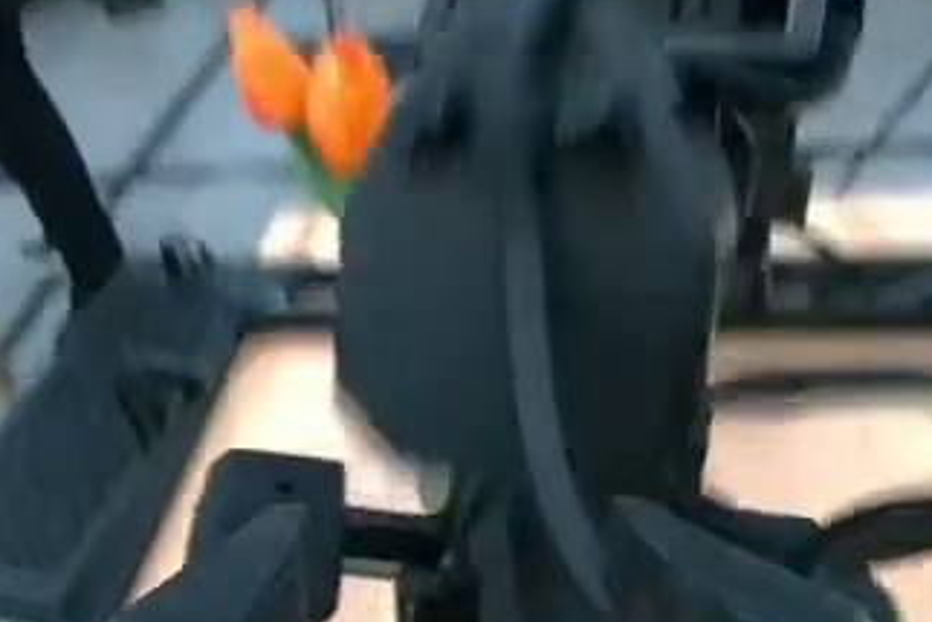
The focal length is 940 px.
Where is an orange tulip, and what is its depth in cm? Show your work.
Pixel: (351, 85)
Endpoints: (341, 174), (356, 36)
Apparent size = √((356 - 341)² + (174 - 36)²) = 139 px
Actual size ≈ 4.9 cm
Depth = focal length · actual size / apparent size = 940 · 4.9 / 139 = 33.1 cm
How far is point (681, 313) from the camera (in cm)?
13.5
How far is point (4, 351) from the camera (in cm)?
229.7
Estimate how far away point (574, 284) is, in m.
0.14
